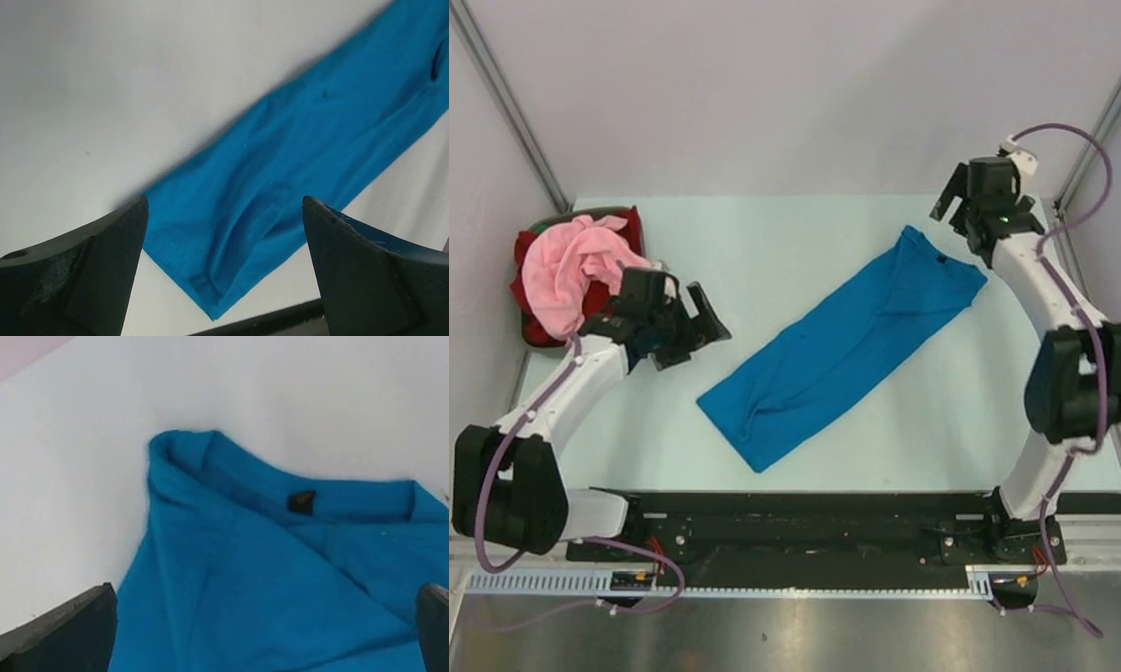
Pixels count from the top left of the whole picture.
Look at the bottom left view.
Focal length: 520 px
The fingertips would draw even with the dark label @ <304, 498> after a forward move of 16 cm.
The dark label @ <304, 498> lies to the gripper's right.
